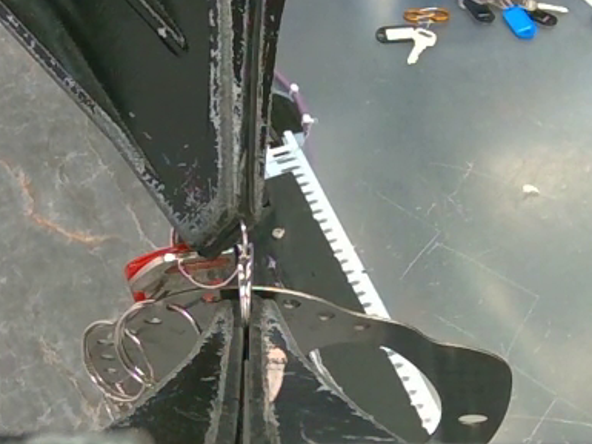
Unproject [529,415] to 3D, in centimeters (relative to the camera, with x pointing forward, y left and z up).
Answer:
(46.6, -16.1, -13.4)

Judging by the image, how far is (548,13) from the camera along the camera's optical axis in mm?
733

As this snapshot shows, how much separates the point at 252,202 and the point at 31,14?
62mm

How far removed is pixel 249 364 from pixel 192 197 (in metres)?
0.036

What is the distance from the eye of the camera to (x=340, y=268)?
0.538 metres

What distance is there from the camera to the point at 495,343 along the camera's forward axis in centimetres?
49.9

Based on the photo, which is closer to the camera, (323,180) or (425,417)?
(425,417)

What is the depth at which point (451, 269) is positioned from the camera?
538 mm

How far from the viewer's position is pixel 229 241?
13.0cm

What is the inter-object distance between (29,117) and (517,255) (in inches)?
18.54

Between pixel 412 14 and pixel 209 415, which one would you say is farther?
pixel 412 14

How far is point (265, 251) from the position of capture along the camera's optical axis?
0.547 m

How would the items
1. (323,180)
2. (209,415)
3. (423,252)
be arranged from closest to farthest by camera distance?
(209,415), (423,252), (323,180)

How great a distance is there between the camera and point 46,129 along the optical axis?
63.4 centimetres

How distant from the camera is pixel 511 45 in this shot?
708mm

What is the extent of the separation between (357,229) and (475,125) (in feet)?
0.557

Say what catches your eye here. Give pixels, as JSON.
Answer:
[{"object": "red key", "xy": [151, 266]}, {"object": "keyring", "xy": [454, 369]}]

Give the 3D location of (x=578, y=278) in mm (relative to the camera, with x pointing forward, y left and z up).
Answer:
(534, -221, -45)
